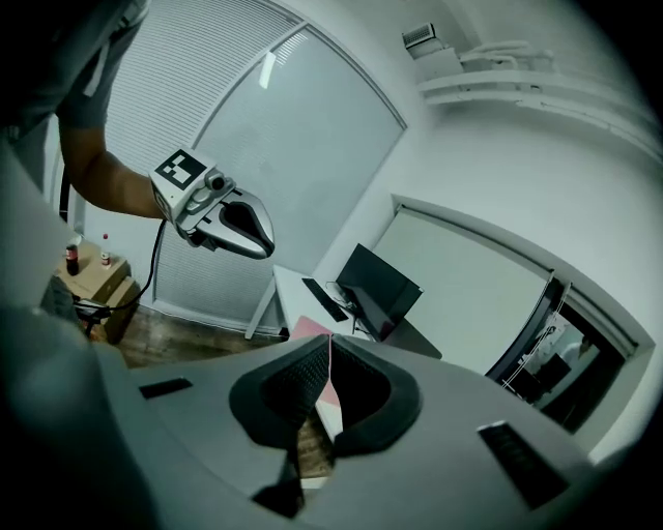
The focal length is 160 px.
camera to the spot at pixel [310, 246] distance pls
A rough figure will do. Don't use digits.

One hundred twenty-two centimetres.

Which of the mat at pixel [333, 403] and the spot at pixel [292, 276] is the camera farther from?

The spot at pixel [292, 276].

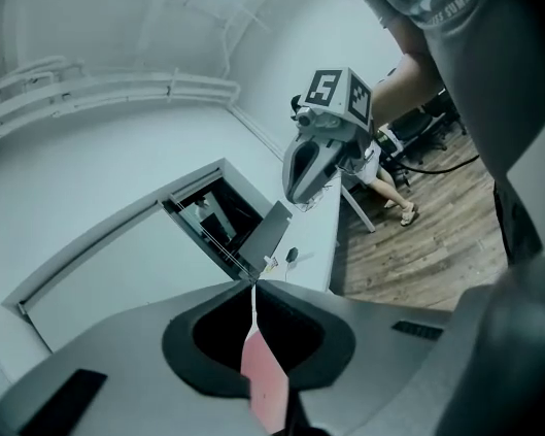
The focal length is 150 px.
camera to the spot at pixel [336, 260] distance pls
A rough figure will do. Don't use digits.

One hundred seventy-seven centimetres.

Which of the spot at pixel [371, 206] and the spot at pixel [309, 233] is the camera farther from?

The spot at pixel [371, 206].

